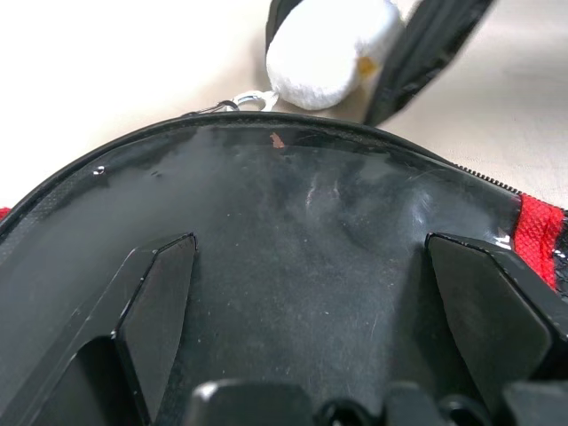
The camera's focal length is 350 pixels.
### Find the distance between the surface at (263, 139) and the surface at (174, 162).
Approx. 0.033 m

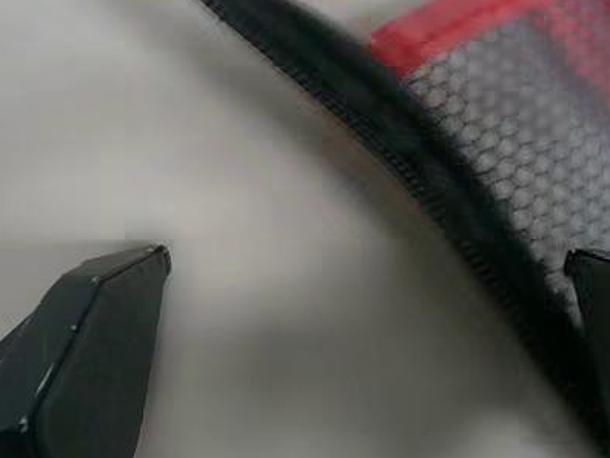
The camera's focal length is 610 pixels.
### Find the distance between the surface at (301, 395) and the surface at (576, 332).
Approx. 0.047 m

